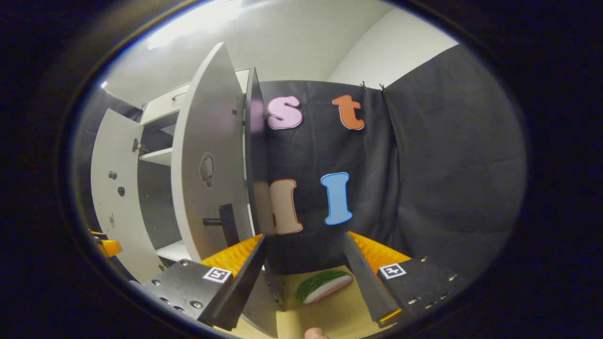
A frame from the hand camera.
* **the watermelon slice seen at <324, 285> vs the point at <306, 174> nearer camera:** The watermelon slice seen at <324, 285>
* **the point at <416, 198> vs the point at <398, 270> nearer camera:** The point at <398, 270>
* **the point at <426, 181> vs the point at <249, 161> nearer camera:** The point at <249, 161>
* **the point at <216, 139> vs the point at <375, 213> nearer camera:** The point at <216, 139>
* **distance between the watermelon slice seen at <324, 285> and the point at <398, 270>:** 589 mm
